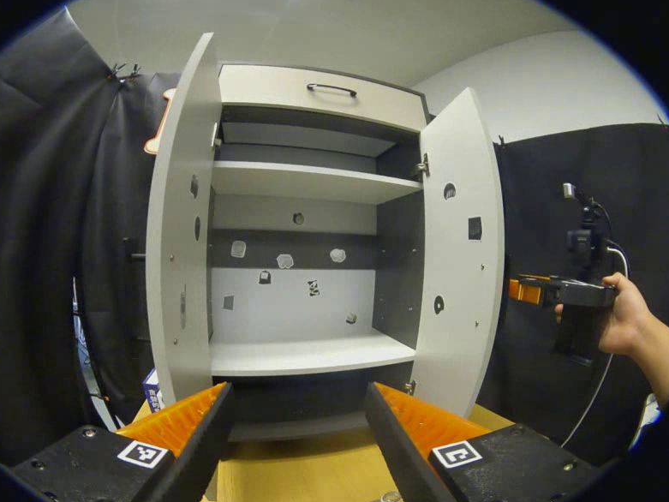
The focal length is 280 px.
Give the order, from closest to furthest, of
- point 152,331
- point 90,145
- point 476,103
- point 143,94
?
point 152,331 < point 476,103 < point 90,145 < point 143,94

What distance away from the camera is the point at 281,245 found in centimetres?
75.0

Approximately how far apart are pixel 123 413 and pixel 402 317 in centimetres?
99.4

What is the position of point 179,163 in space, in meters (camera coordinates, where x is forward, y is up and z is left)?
(0.232, 0.105, 0.153)

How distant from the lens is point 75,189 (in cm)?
48.6

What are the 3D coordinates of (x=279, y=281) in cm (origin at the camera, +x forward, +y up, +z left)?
(74.4, -9.6, 15.2)

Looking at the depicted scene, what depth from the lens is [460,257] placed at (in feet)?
1.499

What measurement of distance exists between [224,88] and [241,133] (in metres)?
0.198

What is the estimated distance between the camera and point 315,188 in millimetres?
660

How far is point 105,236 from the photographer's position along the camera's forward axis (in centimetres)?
60.3

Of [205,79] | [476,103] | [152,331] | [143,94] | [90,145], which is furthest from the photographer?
[143,94]

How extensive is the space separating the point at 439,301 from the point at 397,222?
0.948 feet

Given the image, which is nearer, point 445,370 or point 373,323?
point 445,370

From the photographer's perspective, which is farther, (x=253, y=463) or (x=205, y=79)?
(x=253, y=463)

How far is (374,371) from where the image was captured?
733 millimetres

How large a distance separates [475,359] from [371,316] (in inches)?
18.32

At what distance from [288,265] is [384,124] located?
489 millimetres

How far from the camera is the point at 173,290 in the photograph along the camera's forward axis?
23.3cm

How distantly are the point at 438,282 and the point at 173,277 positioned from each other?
46.4 centimetres

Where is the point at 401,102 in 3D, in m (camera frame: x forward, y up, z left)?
(0.567, 0.412, -0.174)

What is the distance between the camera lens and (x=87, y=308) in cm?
54.4

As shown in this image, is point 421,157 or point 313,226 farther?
point 313,226

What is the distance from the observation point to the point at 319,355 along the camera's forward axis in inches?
21.88
